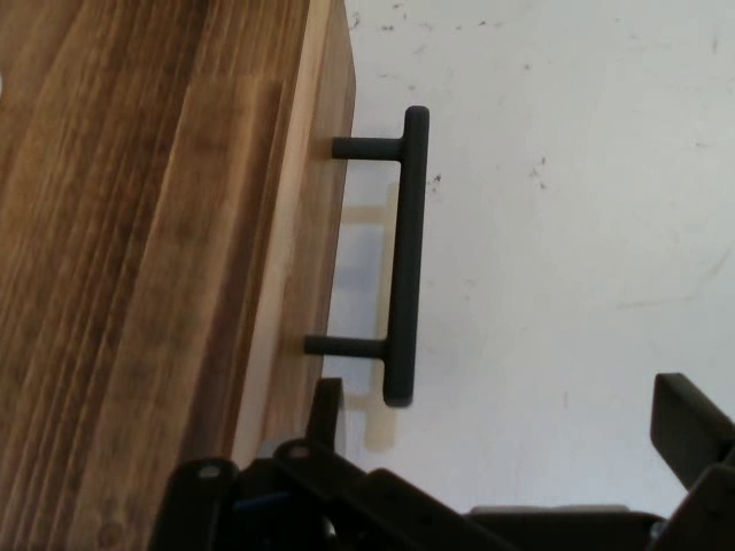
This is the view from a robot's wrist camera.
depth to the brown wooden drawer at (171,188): 12.3 inches.
